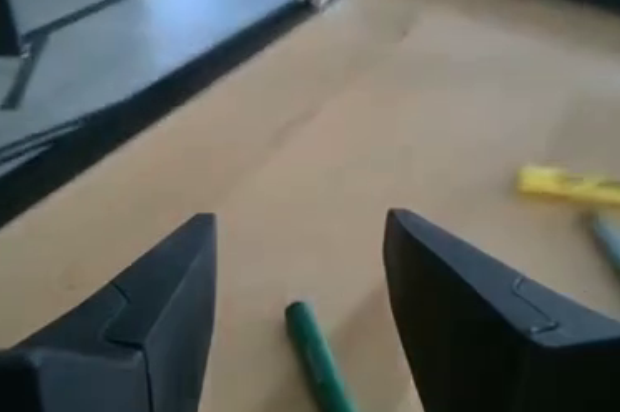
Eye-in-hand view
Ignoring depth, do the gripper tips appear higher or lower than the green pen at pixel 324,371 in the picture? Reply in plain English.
In the picture, the gripper tips appear higher than the green pen at pixel 324,371.
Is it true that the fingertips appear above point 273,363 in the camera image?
Yes.
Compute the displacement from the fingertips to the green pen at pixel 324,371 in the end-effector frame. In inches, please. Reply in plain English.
Roughly 0.4 inches to the right, 2.0 inches down and 0.6 inches forward.
